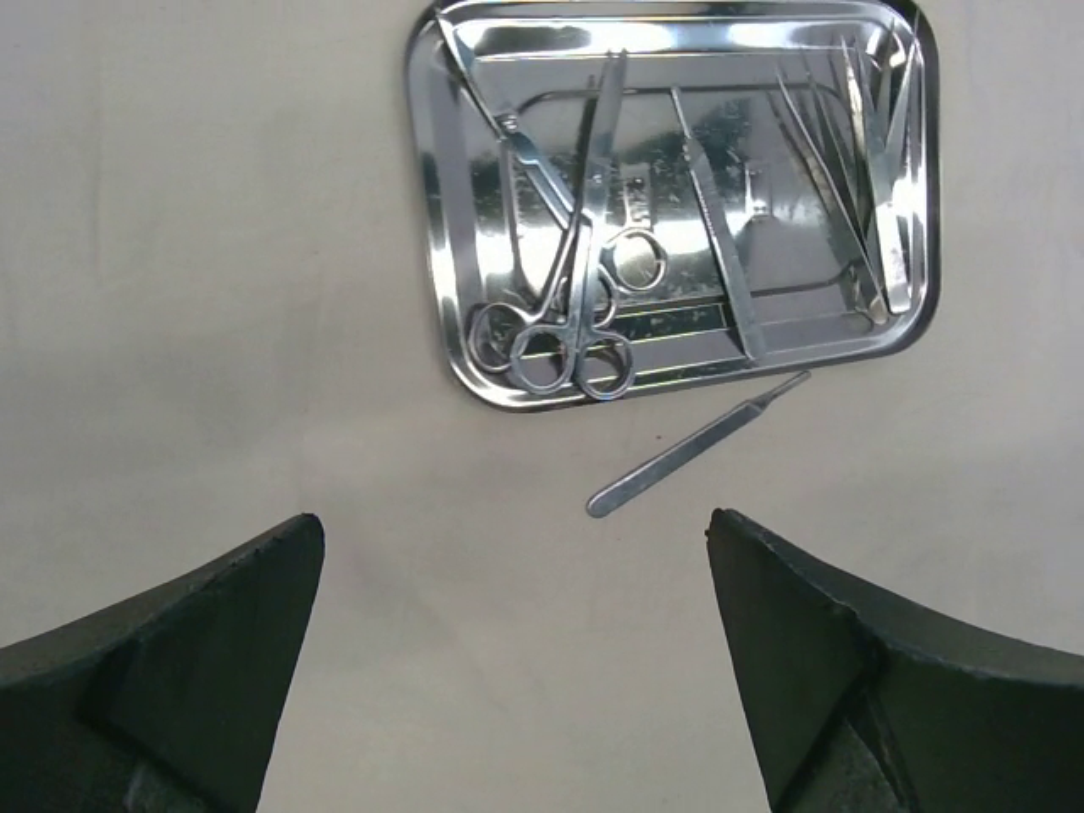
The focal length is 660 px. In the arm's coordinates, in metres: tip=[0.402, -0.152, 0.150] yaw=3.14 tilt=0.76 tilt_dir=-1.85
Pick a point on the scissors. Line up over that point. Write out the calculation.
Scissors: pixel (581, 339)
Where the gripper would land: (449, 433)
Offset right in the picture ≈ 0.055 m
Offset up in the picture ≈ 0.039 m
Picture right, in the arm's axes = (cos(yaw), sin(yaw)) = (cos(3.14), sin(3.14)) = (-1.000, 0.002)
Picture up, in the arm's axes = (-sin(yaw), cos(yaw)) = (-0.002, -1.000)
Move = offset right × picture right + offset up × picture up = 0.055 × (-1.000, 0.002) + 0.039 × (-0.002, -1.000) = (-0.055, -0.039) m
New position = tip + move = (0.402, -0.152) + (-0.055, -0.039) = (0.347, -0.191) m
Distance to move = √((-0.055)² + (-0.039)²) = 0.067 m
Lined up before moving (within 0.02 m)? 0.067 ≥ 0.02, so no
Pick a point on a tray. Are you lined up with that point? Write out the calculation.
Tray: pixel (724, 51)
Where the gripper would land: (449, 433)
Offset right in the picture ≈ 0.120 m
Offset up in the picture ≈ 0.163 m
Picture right, in the arm's axes = (cos(yaw), sin(yaw)) = (cos(3.14), sin(3.14)) = (-1.000, 0.002)
Picture up, in the arm's axes = (-sin(yaw), cos(yaw)) = (-0.002, -1.000)
Move = offset right × picture right + offset up × picture up = 0.120 × (-1.000, 0.002) + 0.163 × (-0.002, -1.000) = (-0.120, -0.163) m
New position = tip + move = (0.402, -0.152) + (-0.120, -0.163) = (0.282, -0.315) m
Distance to move = √((-0.120)² + (-0.163)²) = 0.202 m
Lined up (within 0.02 m)? 0.202 ≥ 0.02, so no
